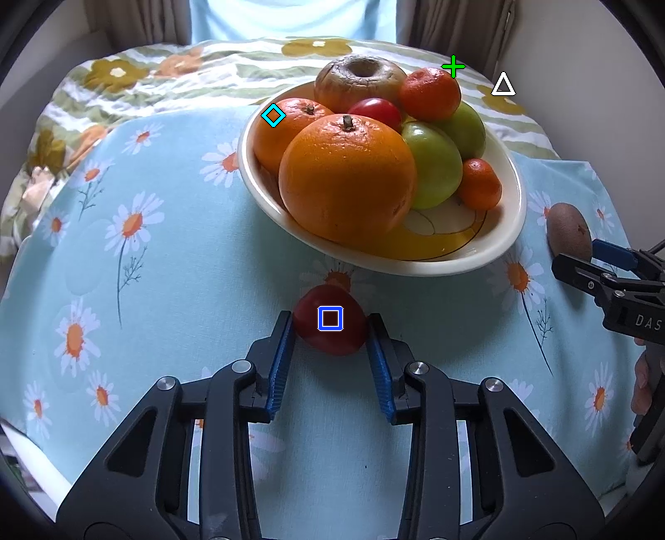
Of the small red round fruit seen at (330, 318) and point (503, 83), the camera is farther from point (503, 83).
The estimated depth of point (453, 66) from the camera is 767 millimeters.
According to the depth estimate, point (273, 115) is 129 millimeters from the camera.
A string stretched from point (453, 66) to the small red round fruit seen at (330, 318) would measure 1168 millimeters.
